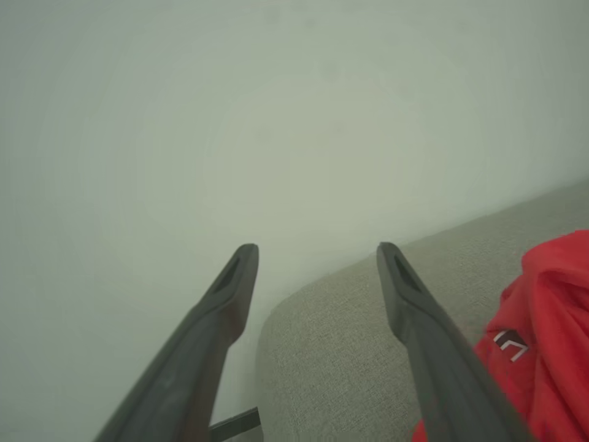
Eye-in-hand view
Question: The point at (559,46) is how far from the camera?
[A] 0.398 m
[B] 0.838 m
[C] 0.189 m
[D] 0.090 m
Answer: A

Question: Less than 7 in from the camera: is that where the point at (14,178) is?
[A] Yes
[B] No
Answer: B

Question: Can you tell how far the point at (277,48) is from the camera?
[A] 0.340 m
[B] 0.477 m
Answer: A

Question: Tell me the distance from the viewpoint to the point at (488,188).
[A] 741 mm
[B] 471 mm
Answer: B

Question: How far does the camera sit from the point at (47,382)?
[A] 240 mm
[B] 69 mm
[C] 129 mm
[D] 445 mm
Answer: D

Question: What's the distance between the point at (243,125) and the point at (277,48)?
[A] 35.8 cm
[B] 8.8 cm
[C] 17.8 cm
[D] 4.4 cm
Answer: B

